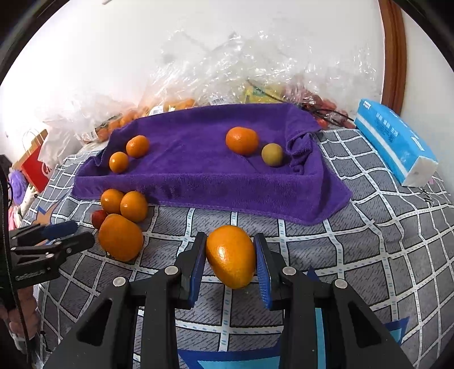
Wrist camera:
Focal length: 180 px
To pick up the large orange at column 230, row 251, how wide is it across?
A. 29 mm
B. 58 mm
A. 29 mm
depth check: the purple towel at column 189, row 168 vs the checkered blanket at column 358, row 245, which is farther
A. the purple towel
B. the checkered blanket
A. the purple towel
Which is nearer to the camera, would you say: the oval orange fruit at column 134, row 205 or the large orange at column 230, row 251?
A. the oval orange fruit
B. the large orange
B. the large orange
